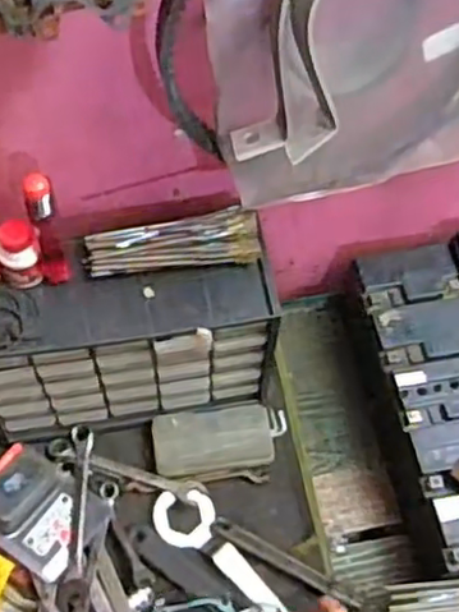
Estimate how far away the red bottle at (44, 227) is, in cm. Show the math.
Edges: (32, 171), (57, 284)
True size ≈ 10.2 cm
Size in the image = √((57 − 32)² + (284 − 171)²) = 116 px
Focal length ≈ 800 px
Depth = focal length × true size / size in the image = 800 × 10.2 / 116 = 70.3 cm
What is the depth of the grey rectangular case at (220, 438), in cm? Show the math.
Edges: (152, 452), (276, 435)
True size ≈ 13.7 cm
Size in the image = √((276 − 152)² + (452 − 435)²) = 125 px
Depth = focal length × true size / size in the image = 800 × 13.7 / 125 = 87.7 cm
